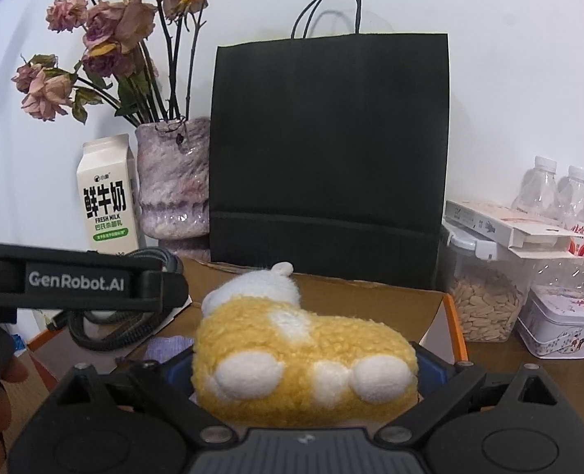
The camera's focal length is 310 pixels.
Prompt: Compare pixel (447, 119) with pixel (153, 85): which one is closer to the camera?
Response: Pixel (447, 119).

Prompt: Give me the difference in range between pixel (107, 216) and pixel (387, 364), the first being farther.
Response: Approximately 26.3 cm.

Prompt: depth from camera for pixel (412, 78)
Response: Approximately 23.8 cm.

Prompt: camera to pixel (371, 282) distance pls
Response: Approximately 29.0 cm.

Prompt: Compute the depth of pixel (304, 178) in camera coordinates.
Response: Approximately 30.7 cm.

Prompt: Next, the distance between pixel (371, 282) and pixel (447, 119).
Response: Approximately 17.3 cm.

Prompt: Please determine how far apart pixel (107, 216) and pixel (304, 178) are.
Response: Approximately 25.2 cm.

